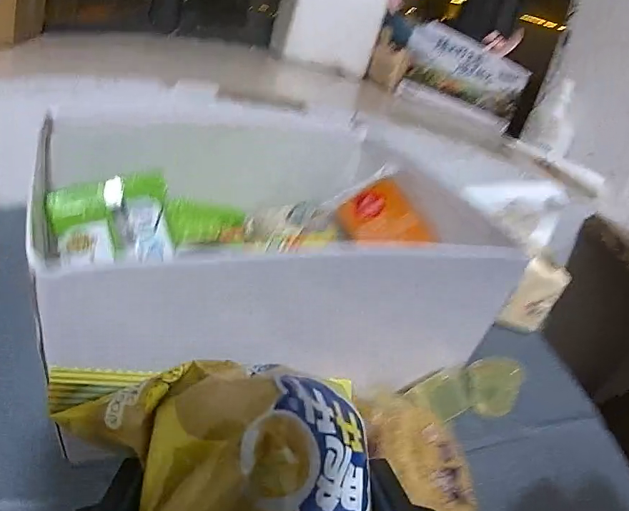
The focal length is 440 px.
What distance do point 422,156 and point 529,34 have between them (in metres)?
0.722

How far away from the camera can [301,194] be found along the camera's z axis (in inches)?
15.95

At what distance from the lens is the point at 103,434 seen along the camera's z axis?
0.098 meters

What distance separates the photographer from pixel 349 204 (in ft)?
1.244

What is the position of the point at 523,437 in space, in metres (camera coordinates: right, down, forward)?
(0.167, 0.130, 0.293)

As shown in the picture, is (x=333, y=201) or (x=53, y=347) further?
(x=333, y=201)

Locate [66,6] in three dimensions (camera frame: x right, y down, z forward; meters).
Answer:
(-0.461, -0.542, 0.687)

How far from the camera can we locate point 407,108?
2.019 ft

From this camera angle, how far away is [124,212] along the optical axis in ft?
0.801

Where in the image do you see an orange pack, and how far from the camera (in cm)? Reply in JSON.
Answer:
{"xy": [384, 212], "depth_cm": 36.2}

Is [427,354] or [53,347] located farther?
[427,354]

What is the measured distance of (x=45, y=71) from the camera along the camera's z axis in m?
0.348

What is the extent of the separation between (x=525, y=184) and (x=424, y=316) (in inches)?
8.88

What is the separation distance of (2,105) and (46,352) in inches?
11.89

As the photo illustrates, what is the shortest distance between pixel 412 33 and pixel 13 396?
2.543 feet

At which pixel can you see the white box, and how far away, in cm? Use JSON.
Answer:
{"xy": [266, 309], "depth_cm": 17.8}

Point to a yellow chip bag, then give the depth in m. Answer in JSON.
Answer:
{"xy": [259, 487], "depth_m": 0.076}

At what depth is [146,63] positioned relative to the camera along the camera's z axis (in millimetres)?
441

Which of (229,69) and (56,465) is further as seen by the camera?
(229,69)

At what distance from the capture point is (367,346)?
0.233 metres
